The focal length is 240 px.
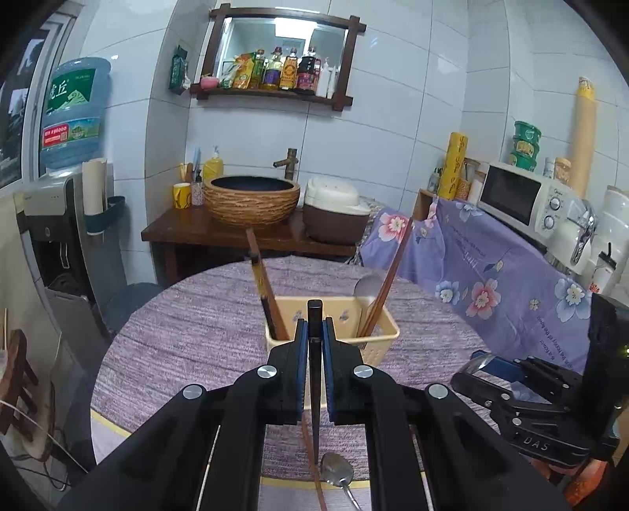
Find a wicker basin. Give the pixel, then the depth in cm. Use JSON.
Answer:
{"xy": [252, 199], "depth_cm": 74.0}

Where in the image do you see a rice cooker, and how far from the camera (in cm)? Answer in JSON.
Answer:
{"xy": [334, 212], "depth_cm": 73.8}

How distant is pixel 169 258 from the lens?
77.7cm

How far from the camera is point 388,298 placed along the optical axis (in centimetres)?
56.8

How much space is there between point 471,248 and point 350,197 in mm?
561

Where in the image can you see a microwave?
(527, 197)

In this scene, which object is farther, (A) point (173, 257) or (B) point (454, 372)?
(A) point (173, 257)

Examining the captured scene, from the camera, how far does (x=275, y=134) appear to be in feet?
3.346

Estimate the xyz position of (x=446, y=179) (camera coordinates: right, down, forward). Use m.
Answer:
(0.652, -0.424, 1.030)

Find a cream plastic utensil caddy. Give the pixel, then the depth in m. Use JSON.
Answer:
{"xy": [379, 340], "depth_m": 0.236}

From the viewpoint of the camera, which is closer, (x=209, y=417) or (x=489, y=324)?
(x=209, y=417)

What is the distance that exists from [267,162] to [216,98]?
43.4 centimetres

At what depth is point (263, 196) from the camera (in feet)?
2.458

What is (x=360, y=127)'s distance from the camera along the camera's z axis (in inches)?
41.35

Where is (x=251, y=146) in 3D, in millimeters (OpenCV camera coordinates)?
(-307, -562, 1028)

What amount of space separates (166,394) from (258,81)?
114.0cm

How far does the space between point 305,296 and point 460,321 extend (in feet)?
1.291

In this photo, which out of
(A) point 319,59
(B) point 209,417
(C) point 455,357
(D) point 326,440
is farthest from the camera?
(A) point 319,59

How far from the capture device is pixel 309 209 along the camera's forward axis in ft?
2.530

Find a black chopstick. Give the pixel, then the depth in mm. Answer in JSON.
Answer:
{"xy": [315, 315], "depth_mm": 118}

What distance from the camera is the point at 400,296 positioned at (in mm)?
577

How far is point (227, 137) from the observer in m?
0.987

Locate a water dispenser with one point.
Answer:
(59, 189)
